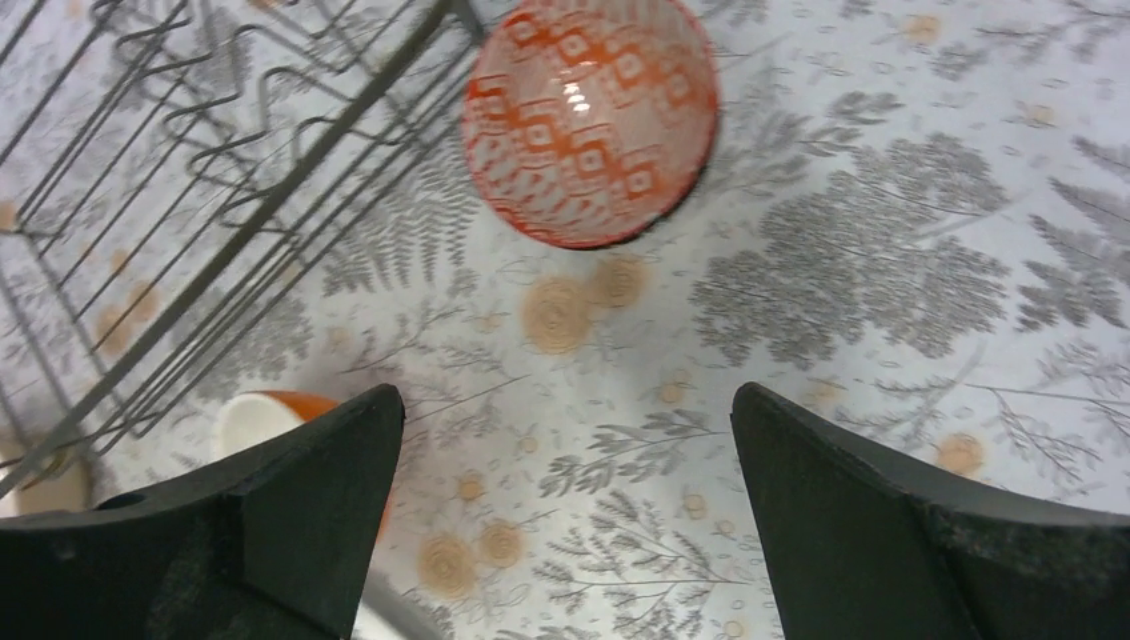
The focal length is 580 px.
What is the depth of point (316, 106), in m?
0.384
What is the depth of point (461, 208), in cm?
35.1
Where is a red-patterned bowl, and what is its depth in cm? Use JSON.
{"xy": [588, 120], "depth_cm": 29.9}
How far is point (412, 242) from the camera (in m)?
0.362
